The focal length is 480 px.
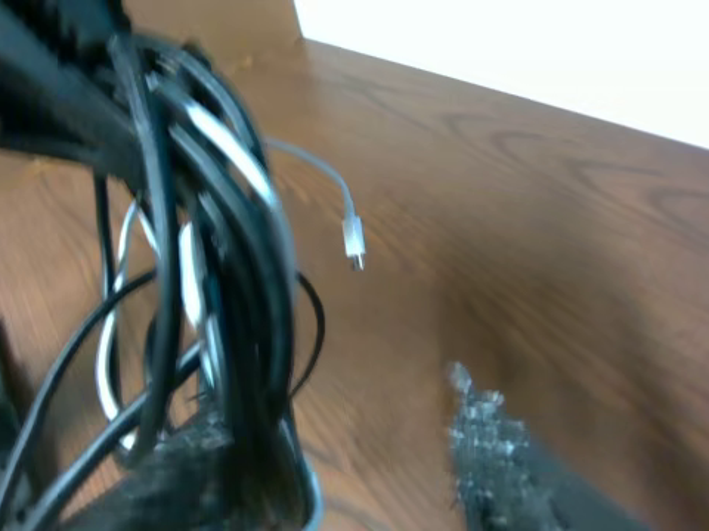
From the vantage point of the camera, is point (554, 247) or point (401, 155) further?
point (401, 155)

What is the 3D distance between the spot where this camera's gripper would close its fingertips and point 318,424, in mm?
326

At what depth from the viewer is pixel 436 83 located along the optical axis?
78.2cm

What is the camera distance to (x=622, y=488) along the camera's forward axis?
33.0 centimetres

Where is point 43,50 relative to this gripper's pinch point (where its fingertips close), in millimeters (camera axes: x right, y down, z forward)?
(-78, -91, 27)

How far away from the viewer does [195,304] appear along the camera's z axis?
0.315 ft

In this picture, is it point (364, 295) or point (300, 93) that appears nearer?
point (364, 295)

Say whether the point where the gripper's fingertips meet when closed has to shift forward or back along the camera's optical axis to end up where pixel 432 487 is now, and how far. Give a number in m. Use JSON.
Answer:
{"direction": "forward", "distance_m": 0.259}

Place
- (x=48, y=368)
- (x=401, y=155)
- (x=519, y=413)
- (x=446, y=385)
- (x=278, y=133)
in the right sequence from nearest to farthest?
1. (x=519, y=413)
2. (x=446, y=385)
3. (x=48, y=368)
4. (x=401, y=155)
5. (x=278, y=133)

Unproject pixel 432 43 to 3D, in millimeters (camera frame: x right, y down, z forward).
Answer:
(126, -362, 782)

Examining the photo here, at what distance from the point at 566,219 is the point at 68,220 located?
0.688m

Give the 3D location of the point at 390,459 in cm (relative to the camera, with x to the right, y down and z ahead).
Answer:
(2.8, 15.1, 37.3)

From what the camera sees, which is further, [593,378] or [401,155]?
[401,155]

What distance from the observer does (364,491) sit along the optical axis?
1.179 feet

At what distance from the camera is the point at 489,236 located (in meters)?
0.519

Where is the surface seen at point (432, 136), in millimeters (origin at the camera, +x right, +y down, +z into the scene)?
(108, -181, 674)

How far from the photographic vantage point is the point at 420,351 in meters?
0.436

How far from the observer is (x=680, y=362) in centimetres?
38.4

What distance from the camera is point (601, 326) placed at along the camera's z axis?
0.419 metres

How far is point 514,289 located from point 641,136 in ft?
0.952

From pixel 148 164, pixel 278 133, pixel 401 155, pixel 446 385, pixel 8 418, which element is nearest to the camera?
pixel 148 164

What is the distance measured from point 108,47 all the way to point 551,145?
0.580 metres

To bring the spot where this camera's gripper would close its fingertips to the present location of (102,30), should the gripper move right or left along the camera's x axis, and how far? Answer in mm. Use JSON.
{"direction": "left", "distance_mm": 66}

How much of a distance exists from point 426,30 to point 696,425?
0.665 meters

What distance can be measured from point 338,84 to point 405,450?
669 mm

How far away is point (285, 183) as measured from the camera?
2.182 ft
